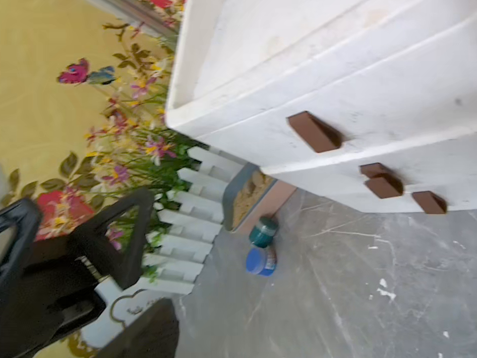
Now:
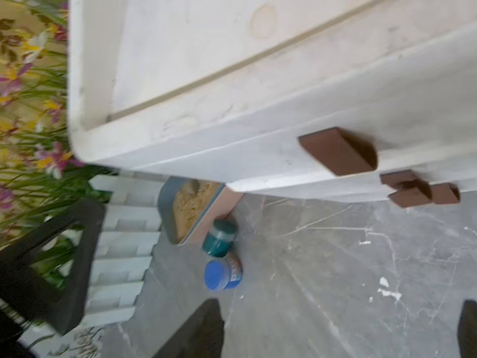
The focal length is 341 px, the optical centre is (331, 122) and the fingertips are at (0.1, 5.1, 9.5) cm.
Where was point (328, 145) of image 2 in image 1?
[305, 126]
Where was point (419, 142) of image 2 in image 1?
[372, 134]
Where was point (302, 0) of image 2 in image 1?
[291, 32]
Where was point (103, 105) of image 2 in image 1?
[187, 96]
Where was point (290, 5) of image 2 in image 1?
[286, 36]
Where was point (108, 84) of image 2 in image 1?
[192, 84]
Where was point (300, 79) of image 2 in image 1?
[273, 72]
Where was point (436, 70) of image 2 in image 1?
[337, 67]
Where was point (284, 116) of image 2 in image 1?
[272, 98]
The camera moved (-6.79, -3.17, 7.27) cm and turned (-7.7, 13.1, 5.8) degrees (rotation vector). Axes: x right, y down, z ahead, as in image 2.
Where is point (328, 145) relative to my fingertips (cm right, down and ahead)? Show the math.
In image 1: (305, 126)
Lens distortion: small
With the camera's turn undone = (305, 126) rotated by (7.7, -13.1, -5.8) degrees = (221, 86)
Shift in x = 221 − 328 = -107 px
Pixels from centre = 221 − 331 = -110 px
Depth = (focal length × move right − pixels from centre × move ahead) / shift = (341 × (-6.79) − (-110) × 7.27) / (-107) = (-2315.39 − (-799.7)) / (-107) = -1515.69 / (-107) = 14.2 cm
Right of the camera = (x − centre x) × depth / focal length = (328 − 331) × 14.2 / 341 = -0.1 cm
Down from the camera = (y − centre y) × depth / focal length = (145 − 122) × 14.2 / 341 = 1.0 cm
Offset = (right, down, depth) − fingertips = (-0.1, 1.0, 14.2) − (0.1, 5.1, 9.5) = (-0.2, -4.1, 4.7) cm
Between the fingers? no
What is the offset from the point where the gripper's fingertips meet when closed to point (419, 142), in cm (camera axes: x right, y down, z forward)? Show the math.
In image 1: (372, 134)
Lens distortion: small
With the camera's turn undone = (372, 134) rotated by (7.7, -13.1, -5.8) degrees = (292, 88)
Shift in x = 292 − 419 = -127 px
Pixels from centre = 292 − 331 = -39 px
Depth = (focal length × move right − pixels from centre × move ahead) / shift = (341 × (-6.79) − (-39) × 7.27) / (-127) = (-2315.39 − (-283.53)) / (-127) = -2031.86 / (-127) = 16.0 cm
Right of the camera = (x − centre x) × depth / focal length = (419 − 331) × 16.0 / 341 = 4.1 cm
Down from the camera = (y − centre y) × depth / focal length = (142 − 122) × 16.0 / 341 = 0.9 cm
Offset = (right, down, depth) − fingertips = (4.1, 0.9, 16.0) − (0.1, 5.1, 9.5) = (4.0, -4.2, 6.5) cm
Between the fingers? no
